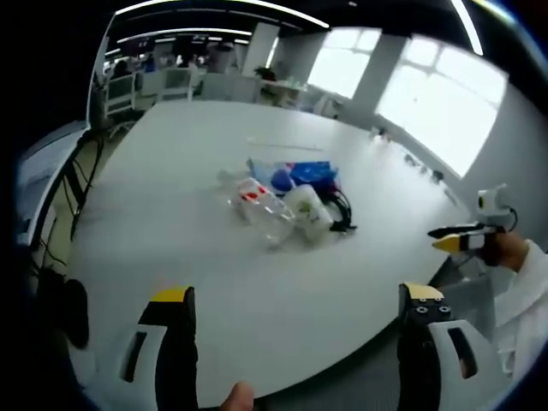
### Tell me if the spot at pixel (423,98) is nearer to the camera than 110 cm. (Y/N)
N

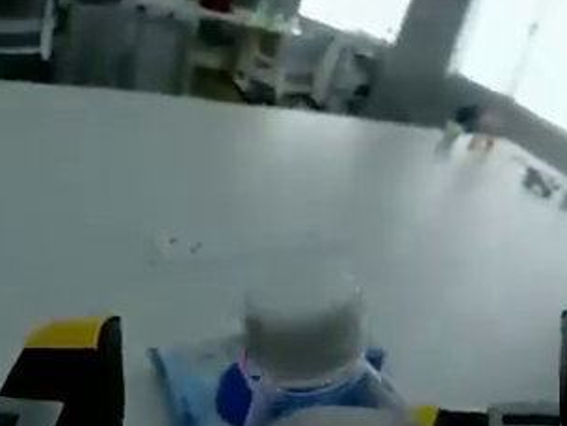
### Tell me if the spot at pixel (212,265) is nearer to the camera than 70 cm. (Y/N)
Y

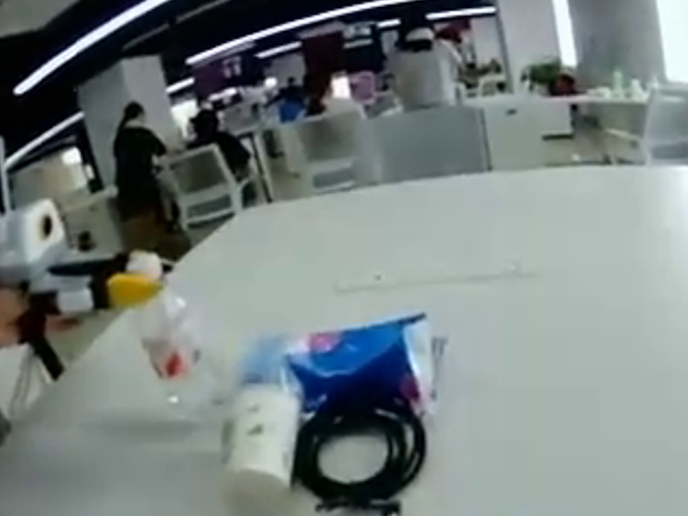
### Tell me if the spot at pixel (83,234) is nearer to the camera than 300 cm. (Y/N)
N

